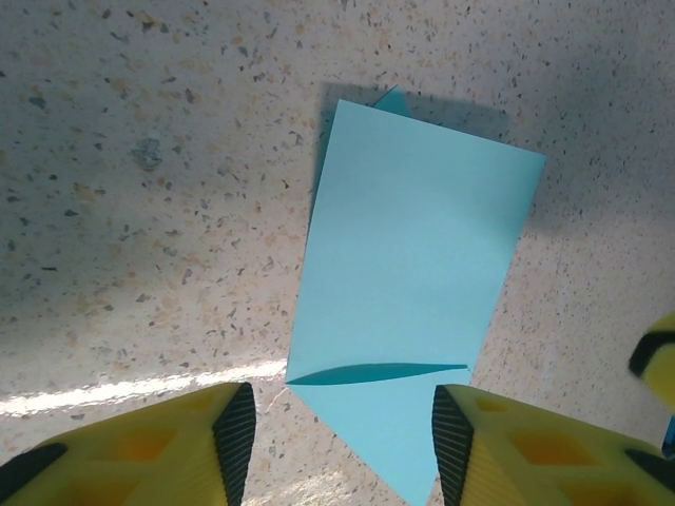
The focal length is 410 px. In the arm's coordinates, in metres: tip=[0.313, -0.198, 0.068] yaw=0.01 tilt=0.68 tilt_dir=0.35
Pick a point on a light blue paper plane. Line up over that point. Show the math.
Light blue paper plane: at (411, 242)
Going straight down, the gripper lands at: (240, 319)
Gap right in the image ~ 0.072 m
Gap up in the image ~ 0.017 m
Image right, in the arm's axes = (cos(yaw), sin(yaw)) = (cos(0.01), sin(0.01)) = (1.000, 0.010)
Image up, in the arm's axes = (-sin(yaw), cos(yaw)) = (-0.010, 1.000)
Move = gap right * image right + gap up * image up = 0.072 * (1.000, 0.010) + 0.017 * (-0.010, 1.000) = (0.072, 0.018) m
Target = tip + move = (0.313, -0.198) + (0.072, 0.018) = (0.385, -0.180) m
Distance to move = sqrt(0.072**2 + 0.018**2) = 0.074 m
Lined up to begin with (within 0.02 m)? 0.074 >= 0.02, so no
